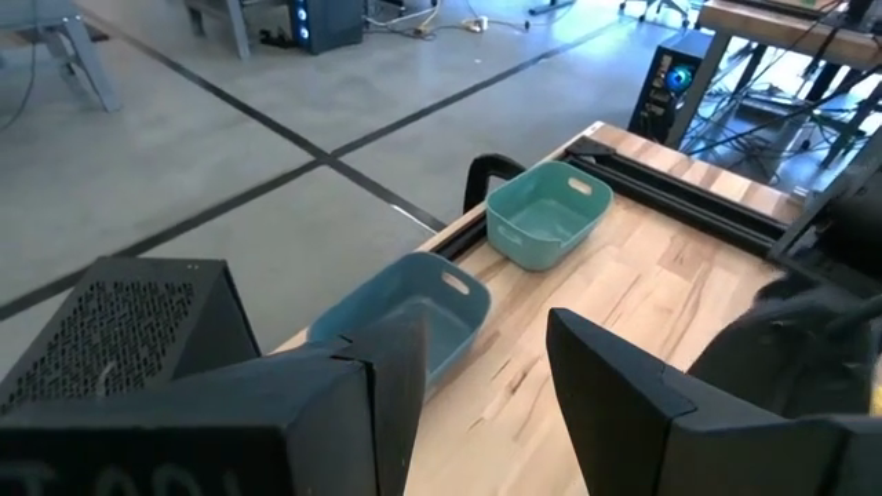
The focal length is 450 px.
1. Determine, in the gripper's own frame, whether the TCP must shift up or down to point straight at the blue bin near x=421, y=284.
down
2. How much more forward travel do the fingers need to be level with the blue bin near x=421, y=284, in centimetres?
32.8
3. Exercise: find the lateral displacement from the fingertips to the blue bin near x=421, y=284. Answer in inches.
1.4 left
